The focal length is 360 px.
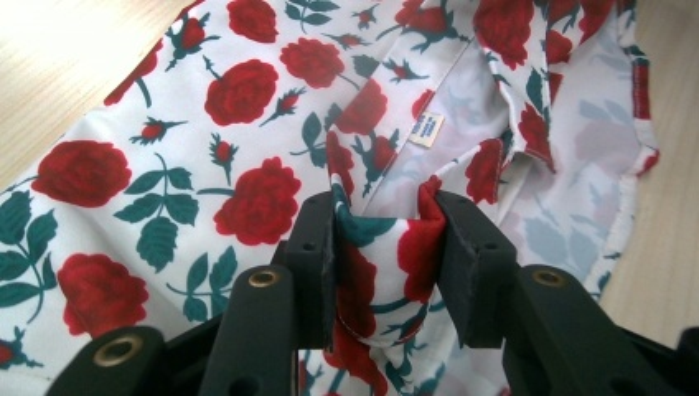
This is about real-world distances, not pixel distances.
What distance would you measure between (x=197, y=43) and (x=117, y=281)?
11.3 centimetres

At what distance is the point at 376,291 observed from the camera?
8.8cm

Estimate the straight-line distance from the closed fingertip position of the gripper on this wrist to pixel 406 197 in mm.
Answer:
13

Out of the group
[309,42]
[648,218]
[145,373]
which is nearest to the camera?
[145,373]

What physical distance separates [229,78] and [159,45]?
0.041m

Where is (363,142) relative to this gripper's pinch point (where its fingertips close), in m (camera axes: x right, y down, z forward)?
(-0.004, -0.030, 0.029)

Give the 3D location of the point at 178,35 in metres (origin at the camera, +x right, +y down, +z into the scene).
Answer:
(-0.082, -0.078, 0.171)

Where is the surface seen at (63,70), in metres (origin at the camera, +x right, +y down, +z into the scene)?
(-0.163, -0.073, 0.202)

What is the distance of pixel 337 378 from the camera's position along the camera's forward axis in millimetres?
103

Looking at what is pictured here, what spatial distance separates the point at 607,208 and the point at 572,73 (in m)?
0.072

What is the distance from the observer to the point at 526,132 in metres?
0.143

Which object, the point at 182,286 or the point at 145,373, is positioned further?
the point at 182,286

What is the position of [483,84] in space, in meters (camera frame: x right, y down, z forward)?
(0.059, -0.050, 0.156)

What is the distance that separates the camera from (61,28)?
0.217m

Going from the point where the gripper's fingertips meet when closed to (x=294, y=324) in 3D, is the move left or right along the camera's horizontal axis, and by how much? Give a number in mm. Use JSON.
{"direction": "left", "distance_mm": 19}

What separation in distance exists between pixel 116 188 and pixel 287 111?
79mm

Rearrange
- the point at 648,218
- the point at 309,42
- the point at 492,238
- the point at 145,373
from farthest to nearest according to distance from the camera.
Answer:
the point at 309,42, the point at 648,218, the point at 492,238, the point at 145,373

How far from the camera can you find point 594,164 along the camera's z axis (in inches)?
6.05

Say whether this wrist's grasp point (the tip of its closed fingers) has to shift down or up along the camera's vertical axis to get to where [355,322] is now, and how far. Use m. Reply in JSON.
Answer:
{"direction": "down", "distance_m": 0.026}

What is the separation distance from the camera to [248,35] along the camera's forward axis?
0.173m

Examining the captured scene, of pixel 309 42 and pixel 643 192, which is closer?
pixel 643 192

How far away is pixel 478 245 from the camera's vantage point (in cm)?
7.3

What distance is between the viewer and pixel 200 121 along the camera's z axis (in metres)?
0.165

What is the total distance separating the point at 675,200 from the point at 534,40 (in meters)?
0.090

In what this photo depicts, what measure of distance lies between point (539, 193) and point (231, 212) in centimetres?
13.0

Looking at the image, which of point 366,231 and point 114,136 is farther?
point 114,136

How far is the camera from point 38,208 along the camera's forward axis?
12.9 cm
